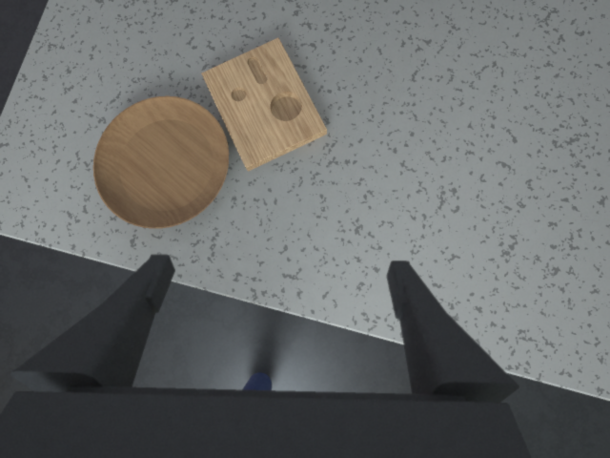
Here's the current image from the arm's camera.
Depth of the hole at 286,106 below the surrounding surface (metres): 0.010
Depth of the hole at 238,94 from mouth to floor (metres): 0.005
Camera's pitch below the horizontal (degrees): 81
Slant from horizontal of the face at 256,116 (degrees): 0
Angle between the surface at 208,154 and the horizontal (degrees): 2
